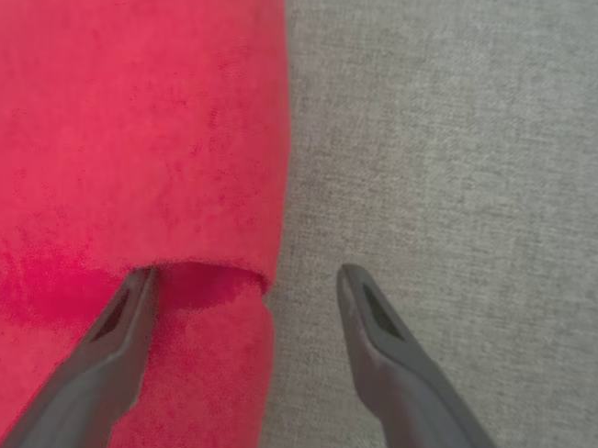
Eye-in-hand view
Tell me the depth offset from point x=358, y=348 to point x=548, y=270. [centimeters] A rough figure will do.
About 3 cm

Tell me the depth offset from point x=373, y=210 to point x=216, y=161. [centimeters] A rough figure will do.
About -3 cm

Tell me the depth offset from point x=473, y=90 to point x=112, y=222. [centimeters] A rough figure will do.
About -4 cm

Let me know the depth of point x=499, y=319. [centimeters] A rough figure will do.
About 12 cm

